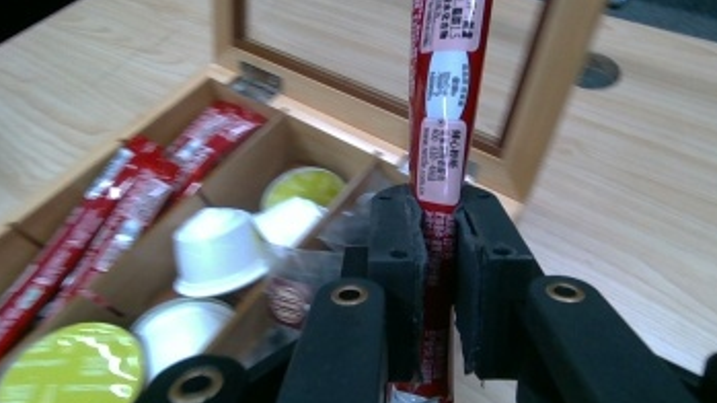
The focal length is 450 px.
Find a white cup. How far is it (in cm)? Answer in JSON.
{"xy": [220, 251], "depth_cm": 21.7}
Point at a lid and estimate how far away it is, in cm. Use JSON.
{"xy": [81, 360], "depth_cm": 19.1}
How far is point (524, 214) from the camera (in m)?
0.299
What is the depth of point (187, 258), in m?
0.218
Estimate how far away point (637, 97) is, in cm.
35.5
